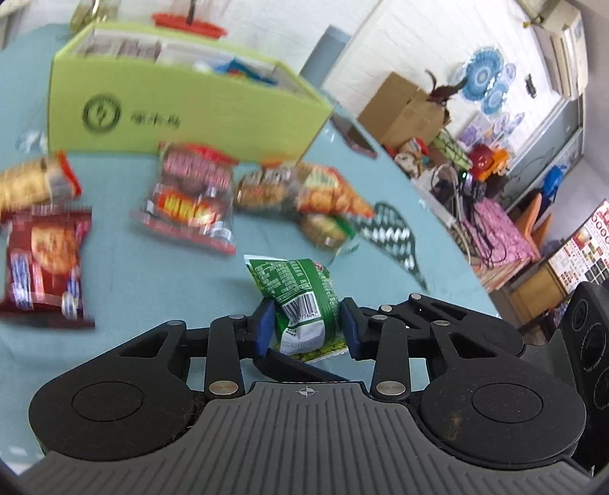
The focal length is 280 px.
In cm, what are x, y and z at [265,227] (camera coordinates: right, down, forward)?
(-4.0, -0.9, 24.6)

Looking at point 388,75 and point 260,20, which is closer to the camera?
point 260,20

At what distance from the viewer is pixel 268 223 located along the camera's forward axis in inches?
9.94

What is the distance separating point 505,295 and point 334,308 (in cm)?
277.4

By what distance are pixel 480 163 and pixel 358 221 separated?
1.491m

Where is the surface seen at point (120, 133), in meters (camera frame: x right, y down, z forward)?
(-0.162, -0.090, 0.190)

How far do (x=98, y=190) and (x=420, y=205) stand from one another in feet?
1.648

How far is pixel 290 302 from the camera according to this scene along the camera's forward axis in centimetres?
13.8

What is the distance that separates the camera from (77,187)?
0.148 meters

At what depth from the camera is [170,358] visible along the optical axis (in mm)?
69

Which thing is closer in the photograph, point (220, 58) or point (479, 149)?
point (220, 58)

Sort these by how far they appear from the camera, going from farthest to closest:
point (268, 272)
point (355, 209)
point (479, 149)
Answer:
point (479, 149), point (355, 209), point (268, 272)

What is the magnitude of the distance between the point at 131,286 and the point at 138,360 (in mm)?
105

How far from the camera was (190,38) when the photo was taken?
0.269 meters

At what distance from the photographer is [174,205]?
182 millimetres

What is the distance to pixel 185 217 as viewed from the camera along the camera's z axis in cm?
18.7

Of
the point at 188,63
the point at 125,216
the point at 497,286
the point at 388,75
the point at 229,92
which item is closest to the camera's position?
the point at 125,216

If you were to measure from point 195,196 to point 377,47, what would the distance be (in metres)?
0.868

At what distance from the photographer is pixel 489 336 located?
14.3 centimetres

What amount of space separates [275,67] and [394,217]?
0.283 meters

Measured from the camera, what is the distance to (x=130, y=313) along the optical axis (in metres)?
0.138

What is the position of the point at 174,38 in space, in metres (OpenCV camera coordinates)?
(-0.170, -0.247, 0.257)

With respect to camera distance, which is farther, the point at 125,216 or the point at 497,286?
the point at 497,286
